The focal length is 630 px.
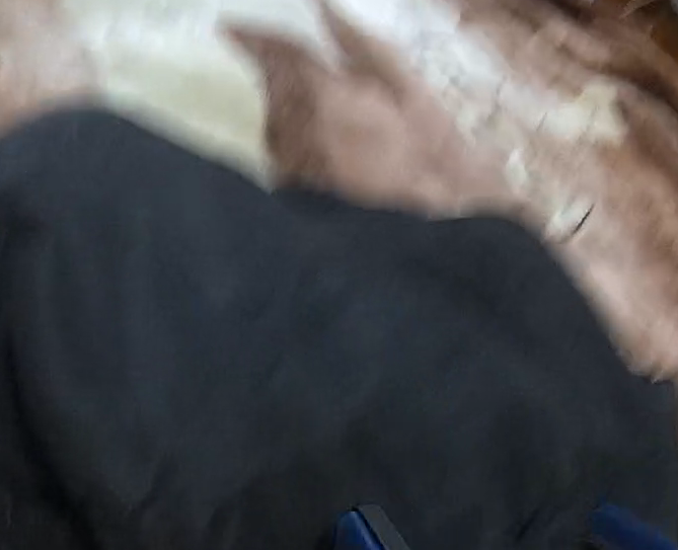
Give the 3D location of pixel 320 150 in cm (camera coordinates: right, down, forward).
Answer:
(-0.9, -8.0, 40.2)

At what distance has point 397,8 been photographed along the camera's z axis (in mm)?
701

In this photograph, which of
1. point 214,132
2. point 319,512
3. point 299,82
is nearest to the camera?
point 319,512

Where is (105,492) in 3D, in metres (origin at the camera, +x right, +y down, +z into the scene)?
(-0.044, 0.043, 0.112)

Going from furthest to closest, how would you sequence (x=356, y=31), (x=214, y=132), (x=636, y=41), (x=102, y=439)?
1. (x=636, y=41)
2. (x=356, y=31)
3. (x=214, y=132)
4. (x=102, y=439)

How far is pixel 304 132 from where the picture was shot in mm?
405

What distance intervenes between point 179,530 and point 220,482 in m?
0.015

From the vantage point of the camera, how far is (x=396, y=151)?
466 mm

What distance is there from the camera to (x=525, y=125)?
0.715 metres

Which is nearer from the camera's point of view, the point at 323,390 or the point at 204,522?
the point at 204,522

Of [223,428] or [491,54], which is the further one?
[491,54]

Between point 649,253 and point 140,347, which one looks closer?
point 140,347

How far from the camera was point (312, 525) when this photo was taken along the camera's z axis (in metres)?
0.135

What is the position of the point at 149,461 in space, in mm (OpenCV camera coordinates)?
(-38, 38, 119)

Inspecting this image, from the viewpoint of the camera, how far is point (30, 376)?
11.7 cm

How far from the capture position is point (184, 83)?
360 millimetres

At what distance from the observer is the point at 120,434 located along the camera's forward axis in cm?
11.9

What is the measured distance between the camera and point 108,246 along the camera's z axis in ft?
0.478

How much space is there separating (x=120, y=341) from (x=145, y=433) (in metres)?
0.022

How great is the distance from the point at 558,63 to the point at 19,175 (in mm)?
975

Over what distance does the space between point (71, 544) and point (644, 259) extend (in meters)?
0.754

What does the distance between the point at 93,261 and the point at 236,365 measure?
0.042m

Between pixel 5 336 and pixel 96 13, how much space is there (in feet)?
1.004
